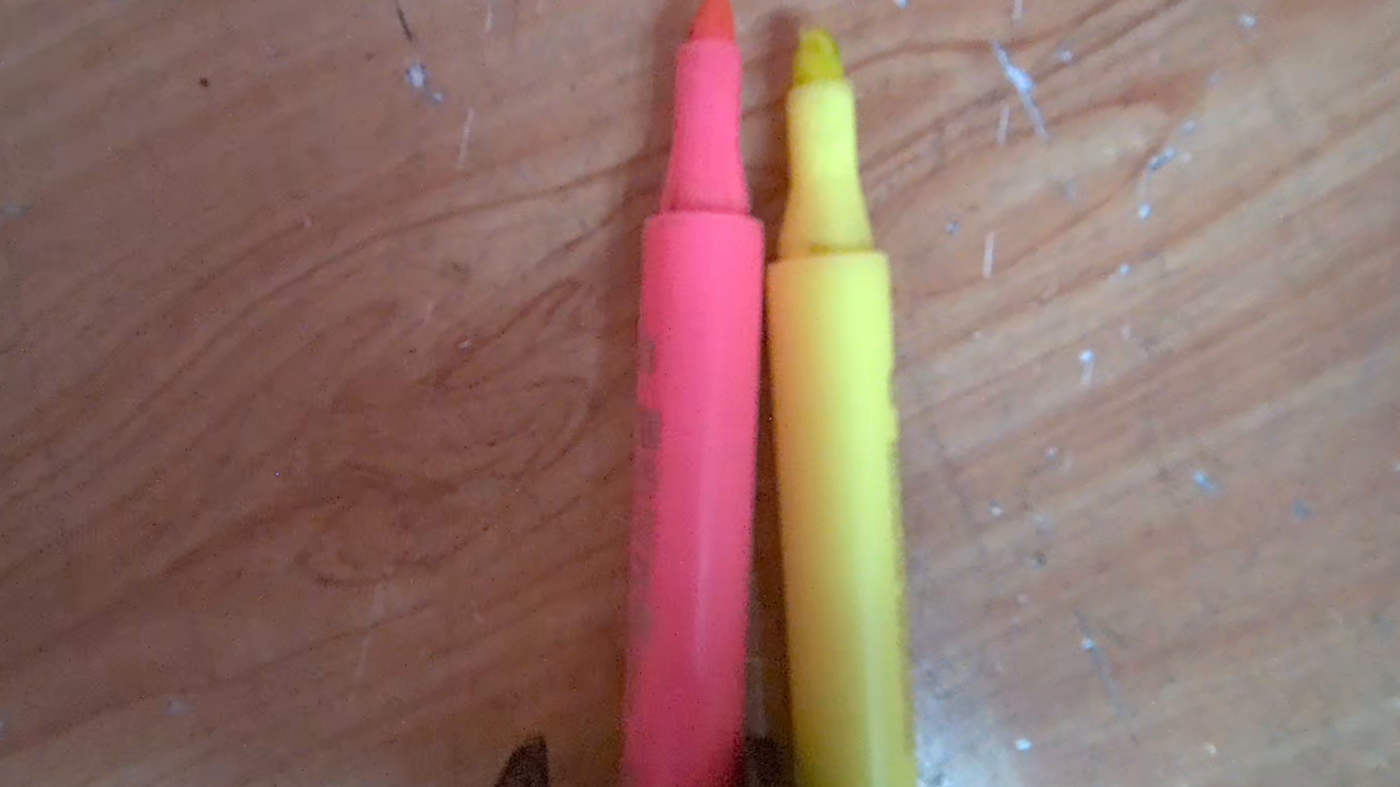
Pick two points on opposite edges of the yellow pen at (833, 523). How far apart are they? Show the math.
Actual span ≈ 1.4 cm
Edges: (779, 527), (901, 520)
Span in the image = √((901 − 779)² + (527 − 520)²) = 122 px
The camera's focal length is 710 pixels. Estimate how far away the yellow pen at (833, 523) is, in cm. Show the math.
Depth = focal length × actual span / span in the image = 710 × 1.4 / 122 = 8.1 cm
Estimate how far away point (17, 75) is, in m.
0.096
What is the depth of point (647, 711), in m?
0.088
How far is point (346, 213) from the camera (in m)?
0.097
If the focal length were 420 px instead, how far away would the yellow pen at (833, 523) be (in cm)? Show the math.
Depth = focal length × actual span / span in the image = 420 × 1.4 / 122 = 4.8 cm
